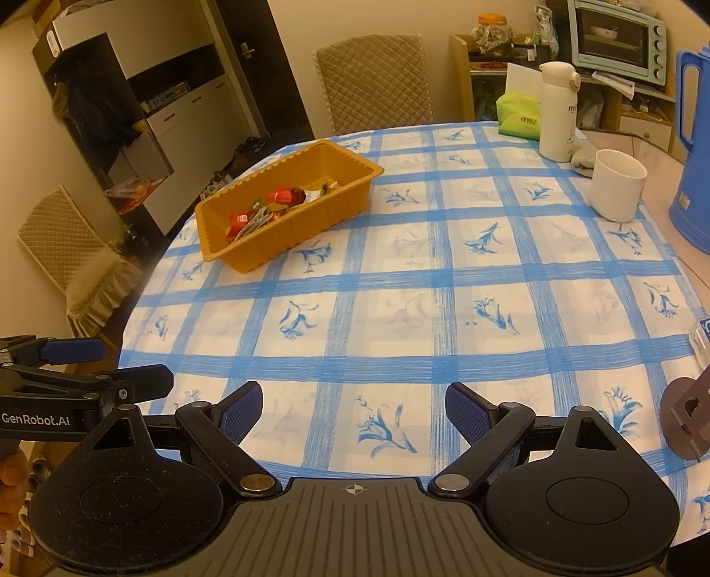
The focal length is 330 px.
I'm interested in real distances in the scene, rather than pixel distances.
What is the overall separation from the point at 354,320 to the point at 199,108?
9.155 feet

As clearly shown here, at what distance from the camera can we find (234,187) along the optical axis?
0.535 meters

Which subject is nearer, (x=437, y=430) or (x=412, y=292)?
(x=437, y=430)

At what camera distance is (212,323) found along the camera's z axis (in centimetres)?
41.4

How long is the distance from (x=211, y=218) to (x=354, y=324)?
356 millimetres

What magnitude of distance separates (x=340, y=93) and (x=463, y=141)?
79.9 cm

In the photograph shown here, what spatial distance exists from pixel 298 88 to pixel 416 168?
3.841 ft

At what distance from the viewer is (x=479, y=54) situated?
3.046 ft

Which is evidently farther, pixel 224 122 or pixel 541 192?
pixel 224 122

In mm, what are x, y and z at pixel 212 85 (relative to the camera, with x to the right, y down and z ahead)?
(-1259, -1974, 2286)

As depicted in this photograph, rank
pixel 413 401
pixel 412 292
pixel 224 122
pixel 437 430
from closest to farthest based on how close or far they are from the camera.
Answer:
pixel 437 430 → pixel 413 401 → pixel 412 292 → pixel 224 122

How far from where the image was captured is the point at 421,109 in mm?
1129

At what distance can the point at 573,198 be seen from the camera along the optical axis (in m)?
0.406

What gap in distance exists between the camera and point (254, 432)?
0.301 meters

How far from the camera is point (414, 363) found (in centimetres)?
31.0

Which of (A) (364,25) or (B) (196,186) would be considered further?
(B) (196,186)

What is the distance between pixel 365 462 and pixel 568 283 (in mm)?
286

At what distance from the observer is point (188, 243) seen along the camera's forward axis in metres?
0.577

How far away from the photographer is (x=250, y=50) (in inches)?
92.85

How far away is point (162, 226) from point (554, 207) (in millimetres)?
2351

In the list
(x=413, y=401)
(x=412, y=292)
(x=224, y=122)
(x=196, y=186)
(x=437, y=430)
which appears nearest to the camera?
(x=437, y=430)

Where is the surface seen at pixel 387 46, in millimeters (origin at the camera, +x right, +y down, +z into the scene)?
(127, -984, 966)

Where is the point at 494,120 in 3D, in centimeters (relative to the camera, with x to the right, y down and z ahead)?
(55.3, -73.6, 107.4)
